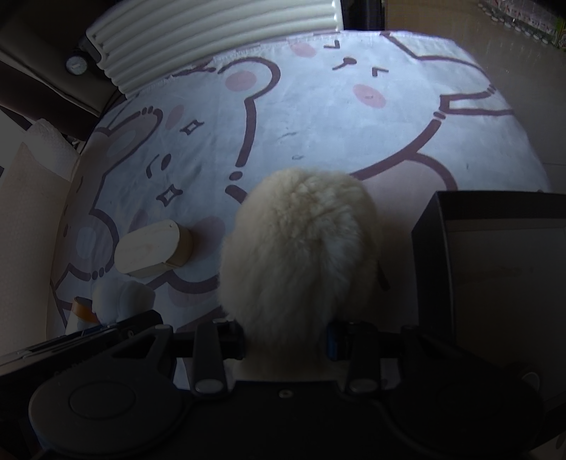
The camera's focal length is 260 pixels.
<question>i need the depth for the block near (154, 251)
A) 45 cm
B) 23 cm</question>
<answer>B) 23 cm</answer>
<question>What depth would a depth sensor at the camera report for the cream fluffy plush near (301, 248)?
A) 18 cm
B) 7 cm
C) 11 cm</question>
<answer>C) 11 cm</answer>
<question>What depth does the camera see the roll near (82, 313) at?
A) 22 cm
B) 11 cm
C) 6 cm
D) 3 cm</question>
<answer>A) 22 cm</answer>
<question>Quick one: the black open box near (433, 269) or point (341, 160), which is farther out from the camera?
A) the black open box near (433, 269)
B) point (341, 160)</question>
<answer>B) point (341, 160)</answer>
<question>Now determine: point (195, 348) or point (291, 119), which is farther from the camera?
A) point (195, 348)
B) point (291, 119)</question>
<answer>B) point (291, 119)</answer>
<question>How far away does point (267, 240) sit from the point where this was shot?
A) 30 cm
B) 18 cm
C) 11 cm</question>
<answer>C) 11 cm</answer>
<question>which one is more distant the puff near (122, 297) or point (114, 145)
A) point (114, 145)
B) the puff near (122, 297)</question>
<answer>A) point (114, 145)</answer>
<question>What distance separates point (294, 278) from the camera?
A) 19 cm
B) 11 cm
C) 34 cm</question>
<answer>B) 11 cm</answer>
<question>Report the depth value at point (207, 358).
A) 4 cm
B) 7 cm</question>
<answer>B) 7 cm</answer>
